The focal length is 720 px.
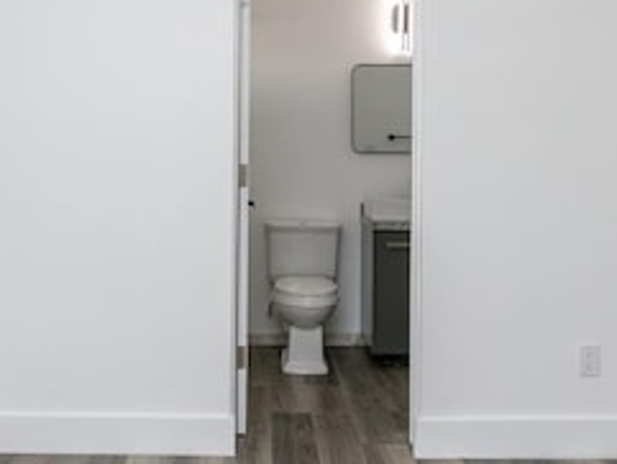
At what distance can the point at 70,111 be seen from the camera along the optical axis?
2.61 m

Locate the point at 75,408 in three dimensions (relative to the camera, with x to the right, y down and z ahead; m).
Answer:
(-0.86, 0.63, 2.72)

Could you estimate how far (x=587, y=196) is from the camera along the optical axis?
8.86 feet

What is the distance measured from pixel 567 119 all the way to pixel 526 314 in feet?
2.44

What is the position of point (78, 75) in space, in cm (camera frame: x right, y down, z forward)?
(-85, -58, 260)

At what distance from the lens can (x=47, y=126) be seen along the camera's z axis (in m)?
2.61

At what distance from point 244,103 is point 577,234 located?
4.45 ft

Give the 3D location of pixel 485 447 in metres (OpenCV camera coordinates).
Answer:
(0.65, 0.77, 2.76)

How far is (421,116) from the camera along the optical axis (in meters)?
2.67

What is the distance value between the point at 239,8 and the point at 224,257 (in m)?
0.93

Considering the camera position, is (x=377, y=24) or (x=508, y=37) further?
(x=377, y=24)

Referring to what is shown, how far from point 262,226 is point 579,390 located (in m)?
2.11

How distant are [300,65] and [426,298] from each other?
2.08 meters

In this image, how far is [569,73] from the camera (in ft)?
8.72

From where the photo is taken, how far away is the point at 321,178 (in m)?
4.40

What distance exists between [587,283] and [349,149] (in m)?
1.97

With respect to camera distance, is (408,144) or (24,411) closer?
(24,411)

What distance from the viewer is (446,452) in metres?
2.75

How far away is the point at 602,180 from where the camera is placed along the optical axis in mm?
2696

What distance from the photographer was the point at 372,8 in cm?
431
